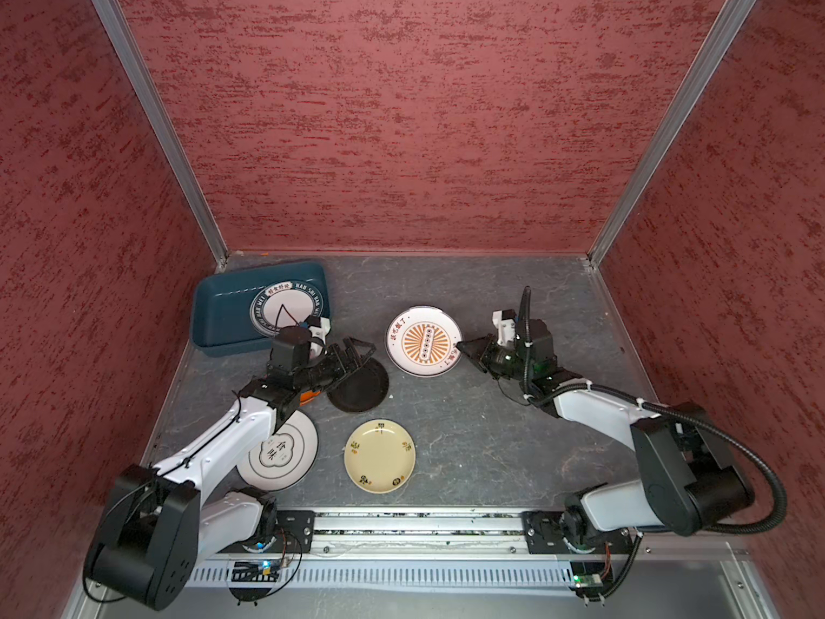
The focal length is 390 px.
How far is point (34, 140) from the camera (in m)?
0.619
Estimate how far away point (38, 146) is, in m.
0.626
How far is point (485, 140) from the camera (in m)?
0.979
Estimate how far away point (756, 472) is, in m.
0.724
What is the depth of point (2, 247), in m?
0.565
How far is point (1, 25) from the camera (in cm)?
56.5
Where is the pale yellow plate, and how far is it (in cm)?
(380, 455), 84.7 cm
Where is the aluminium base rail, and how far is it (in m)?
(338, 532), 0.764 m
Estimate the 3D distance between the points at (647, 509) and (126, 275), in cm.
99.3
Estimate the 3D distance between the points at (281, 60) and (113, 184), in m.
0.430
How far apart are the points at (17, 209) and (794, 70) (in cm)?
128.1
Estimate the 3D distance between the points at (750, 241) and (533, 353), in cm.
47.9
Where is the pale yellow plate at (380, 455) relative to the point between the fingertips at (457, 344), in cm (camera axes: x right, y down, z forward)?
-17.5, 23.3, -5.1
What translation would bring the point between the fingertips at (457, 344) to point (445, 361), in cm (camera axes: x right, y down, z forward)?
-3.0, 3.7, -1.7
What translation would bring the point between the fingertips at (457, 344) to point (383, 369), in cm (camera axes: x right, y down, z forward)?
-17.1, 7.3, 7.5
